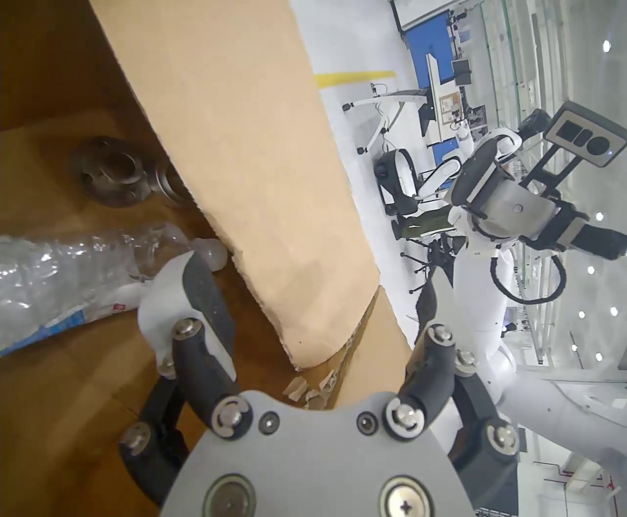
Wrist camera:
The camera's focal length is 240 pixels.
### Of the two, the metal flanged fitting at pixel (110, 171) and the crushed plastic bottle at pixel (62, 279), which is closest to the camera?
The crushed plastic bottle

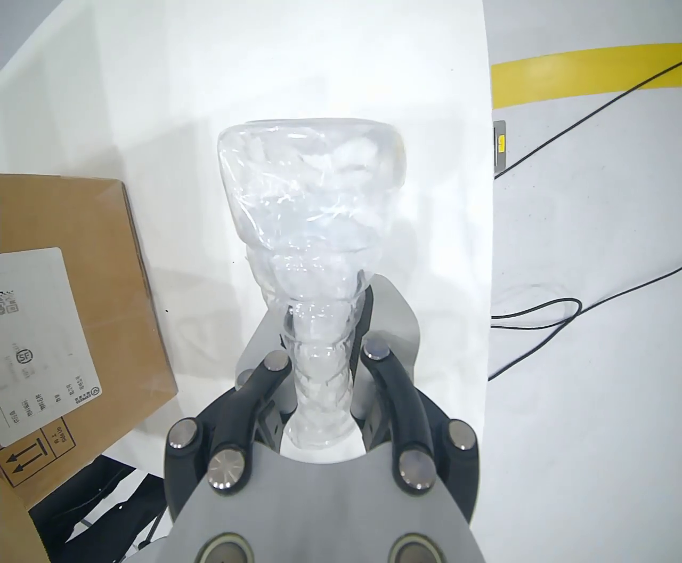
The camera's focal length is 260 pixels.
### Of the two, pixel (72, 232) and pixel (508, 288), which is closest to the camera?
Pixel (72, 232)

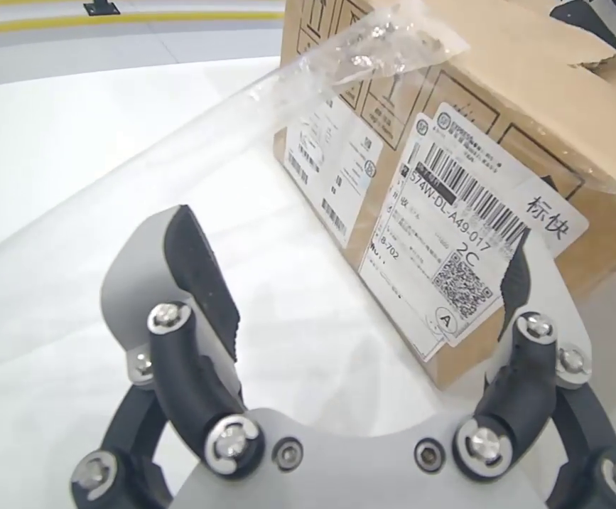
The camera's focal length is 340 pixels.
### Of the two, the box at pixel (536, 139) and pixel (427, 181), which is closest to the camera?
The box at pixel (536, 139)

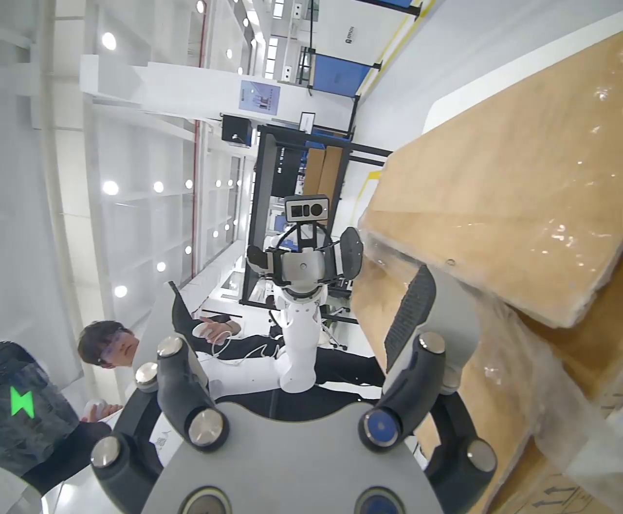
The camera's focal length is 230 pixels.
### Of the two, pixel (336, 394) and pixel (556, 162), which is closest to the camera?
Pixel (556, 162)

